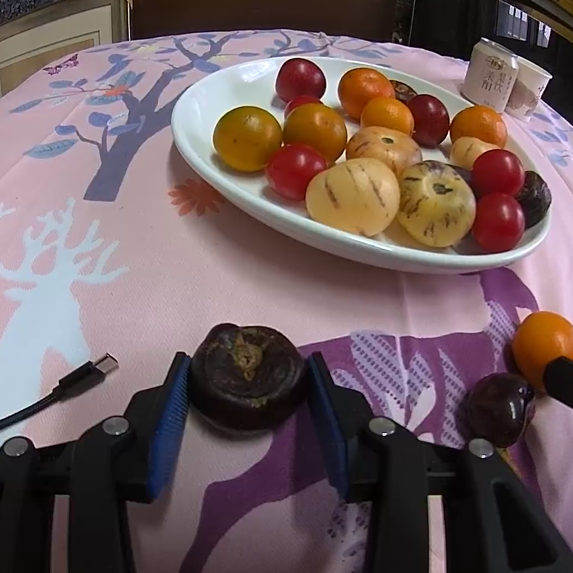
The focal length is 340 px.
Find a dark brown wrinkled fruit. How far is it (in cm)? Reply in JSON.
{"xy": [247, 372], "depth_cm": 10.7}
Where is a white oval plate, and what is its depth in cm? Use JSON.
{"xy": [247, 82], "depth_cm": 24.0}
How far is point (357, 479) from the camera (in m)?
0.064
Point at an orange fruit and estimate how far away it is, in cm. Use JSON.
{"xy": [361, 85], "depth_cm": 21.0}
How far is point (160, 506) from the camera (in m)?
0.095
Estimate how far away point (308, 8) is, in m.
0.778
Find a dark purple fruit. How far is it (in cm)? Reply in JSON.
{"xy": [499, 407], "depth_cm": 9.5}
